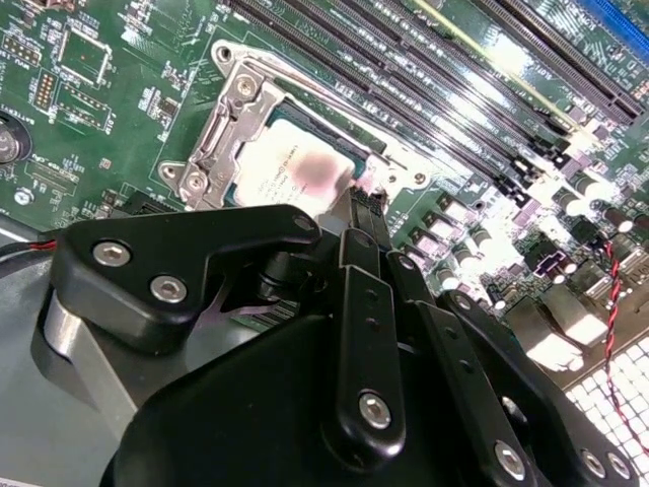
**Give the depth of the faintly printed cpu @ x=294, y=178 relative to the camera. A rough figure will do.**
7 in.

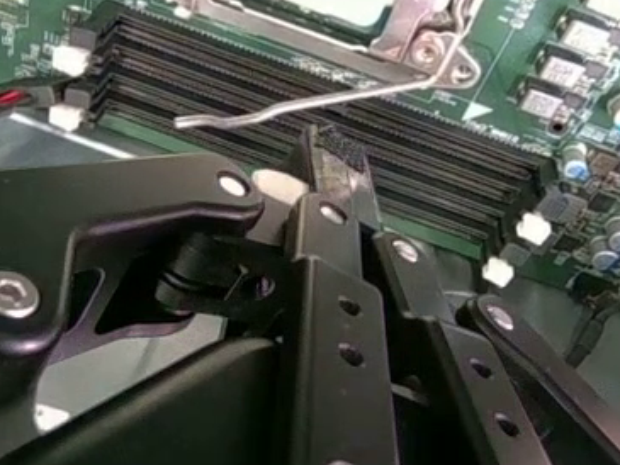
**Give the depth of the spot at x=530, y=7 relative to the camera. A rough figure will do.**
7 in.

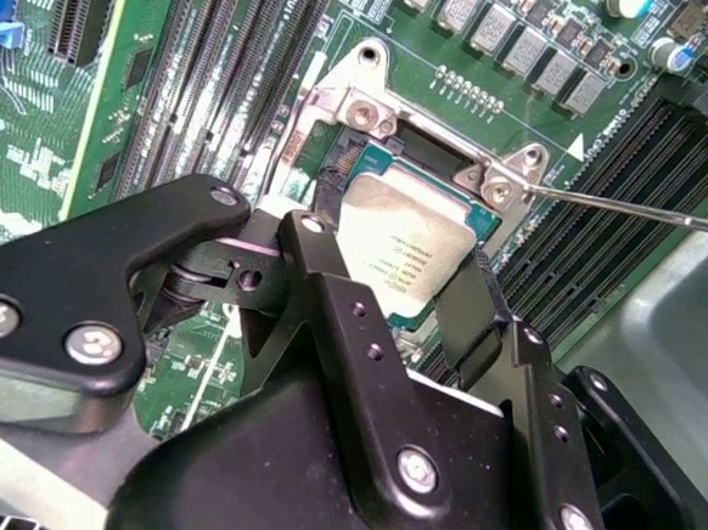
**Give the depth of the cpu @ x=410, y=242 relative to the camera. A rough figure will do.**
6 in.

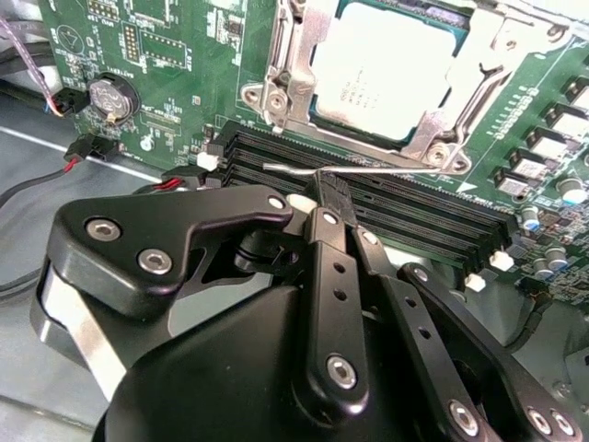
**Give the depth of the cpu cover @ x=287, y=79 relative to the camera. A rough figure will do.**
6 in.

